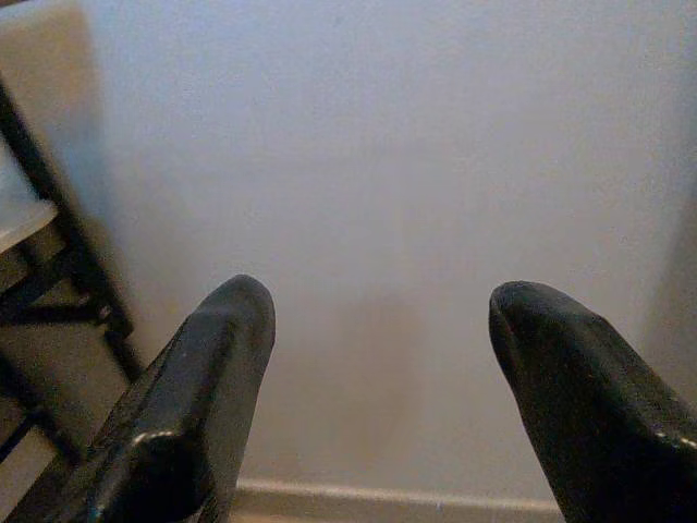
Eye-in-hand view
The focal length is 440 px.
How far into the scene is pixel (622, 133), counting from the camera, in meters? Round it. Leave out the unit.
0.39
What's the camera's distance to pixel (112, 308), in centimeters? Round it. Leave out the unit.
59
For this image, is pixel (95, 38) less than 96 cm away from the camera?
yep
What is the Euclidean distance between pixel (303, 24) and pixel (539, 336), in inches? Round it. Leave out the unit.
15
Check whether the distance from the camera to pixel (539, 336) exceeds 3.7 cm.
yep
